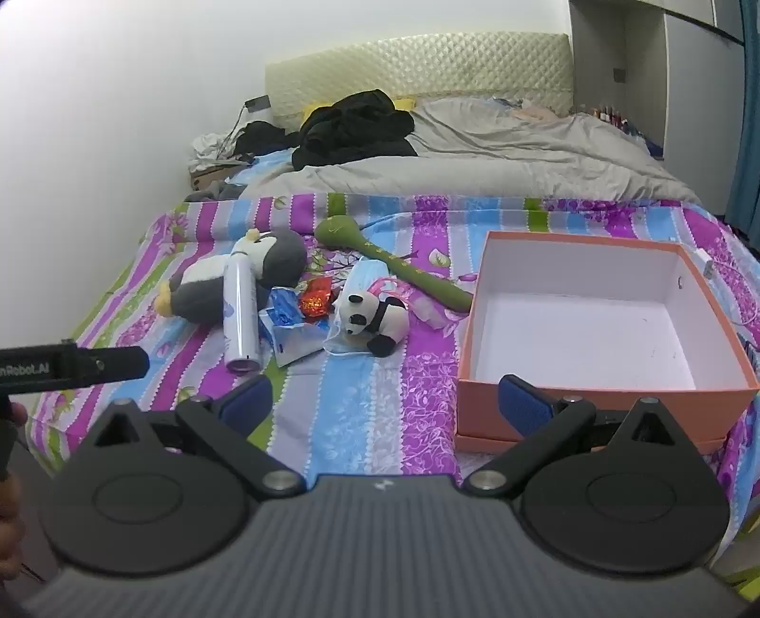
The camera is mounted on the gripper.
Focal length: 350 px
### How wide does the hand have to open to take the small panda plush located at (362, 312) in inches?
4.0

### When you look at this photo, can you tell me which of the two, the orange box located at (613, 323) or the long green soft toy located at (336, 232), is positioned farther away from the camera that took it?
long green soft toy

